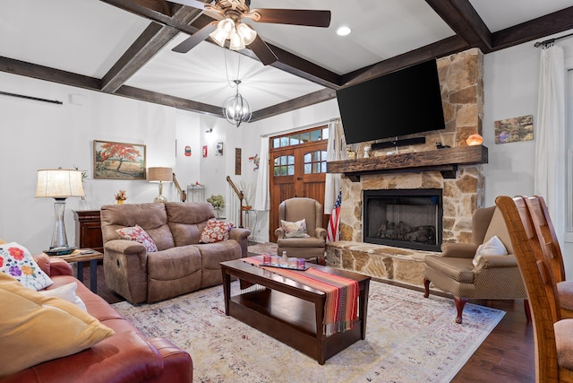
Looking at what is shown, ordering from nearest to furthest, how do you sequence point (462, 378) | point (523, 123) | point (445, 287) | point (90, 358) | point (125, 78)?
point (90, 358) < point (462, 378) < point (445, 287) < point (523, 123) < point (125, 78)

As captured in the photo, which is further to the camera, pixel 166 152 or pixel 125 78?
pixel 166 152

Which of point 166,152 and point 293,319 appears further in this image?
point 166,152

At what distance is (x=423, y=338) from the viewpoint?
2289mm

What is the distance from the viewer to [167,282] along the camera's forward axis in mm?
3029

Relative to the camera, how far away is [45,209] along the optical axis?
4.55m

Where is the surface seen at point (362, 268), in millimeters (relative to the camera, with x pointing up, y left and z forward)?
(-1061, -1042, 4164)

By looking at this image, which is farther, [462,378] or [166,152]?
[166,152]

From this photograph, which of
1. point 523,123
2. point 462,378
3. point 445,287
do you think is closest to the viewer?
point 462,378

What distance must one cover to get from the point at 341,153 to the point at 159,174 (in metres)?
3.19

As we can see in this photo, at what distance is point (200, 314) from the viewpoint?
272cm

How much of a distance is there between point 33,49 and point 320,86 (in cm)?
410

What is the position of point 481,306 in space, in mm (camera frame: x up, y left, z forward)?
(-1119, -1901, 2951)

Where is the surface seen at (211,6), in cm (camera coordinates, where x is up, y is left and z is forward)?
(132, 53, 216)

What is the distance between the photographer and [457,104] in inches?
146

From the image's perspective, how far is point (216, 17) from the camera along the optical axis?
2285mm

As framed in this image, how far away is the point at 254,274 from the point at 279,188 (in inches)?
161

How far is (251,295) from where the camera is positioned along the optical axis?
2.81 metres

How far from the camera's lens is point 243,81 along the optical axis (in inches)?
195

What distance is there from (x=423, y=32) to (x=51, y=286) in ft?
14.0

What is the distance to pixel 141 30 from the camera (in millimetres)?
3496

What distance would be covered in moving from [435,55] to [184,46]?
299 centimetres

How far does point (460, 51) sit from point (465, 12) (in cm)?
93
